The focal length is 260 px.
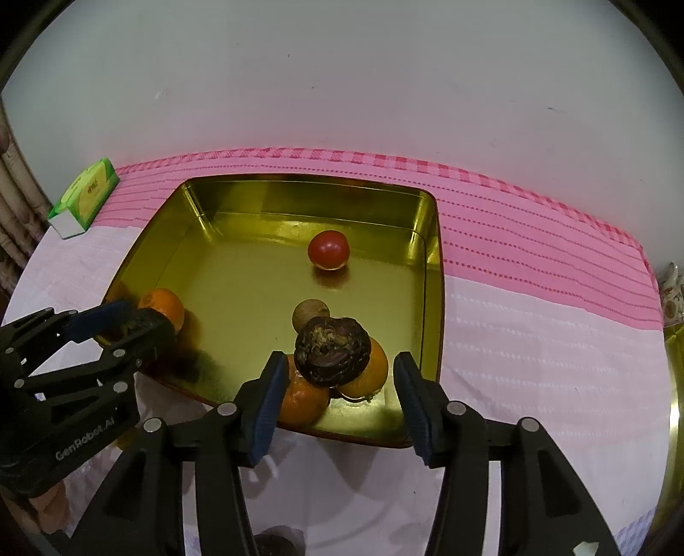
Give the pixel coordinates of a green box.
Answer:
[86, 196]

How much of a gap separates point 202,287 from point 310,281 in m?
0.094

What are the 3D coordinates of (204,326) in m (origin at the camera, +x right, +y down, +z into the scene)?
(-0.105, 0.027, 0.185)

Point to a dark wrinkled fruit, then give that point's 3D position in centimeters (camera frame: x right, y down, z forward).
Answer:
(333,351), at (-0.3, 2.7, 11.4)

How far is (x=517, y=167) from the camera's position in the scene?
0.242m

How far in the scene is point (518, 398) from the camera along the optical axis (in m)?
0.147

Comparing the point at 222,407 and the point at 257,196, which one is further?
the point at 257,196

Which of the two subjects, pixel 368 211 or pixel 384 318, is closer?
pixel 384 318

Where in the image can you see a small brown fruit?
(309, 313)

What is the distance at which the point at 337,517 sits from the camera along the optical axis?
11.6 cm

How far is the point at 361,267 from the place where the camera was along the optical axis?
0.684 ft

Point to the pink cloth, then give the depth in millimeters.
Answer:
(535, 264), 205 millimeters

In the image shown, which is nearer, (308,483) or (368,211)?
(308,483)

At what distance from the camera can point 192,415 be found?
0.489 feet

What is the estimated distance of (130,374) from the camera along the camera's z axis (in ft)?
0.295

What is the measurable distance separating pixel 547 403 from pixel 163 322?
27.3cm

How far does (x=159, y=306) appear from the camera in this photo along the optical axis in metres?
0.159

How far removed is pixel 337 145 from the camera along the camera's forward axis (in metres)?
0.291

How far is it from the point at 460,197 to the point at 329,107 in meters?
0.178

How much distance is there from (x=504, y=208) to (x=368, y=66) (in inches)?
8.33

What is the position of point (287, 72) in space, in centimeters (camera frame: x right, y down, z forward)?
(-5.9, -24.6, 21.8)

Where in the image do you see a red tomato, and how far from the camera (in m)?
[327, 249], 0.187 m

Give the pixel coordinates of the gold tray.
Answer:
(431, 299)
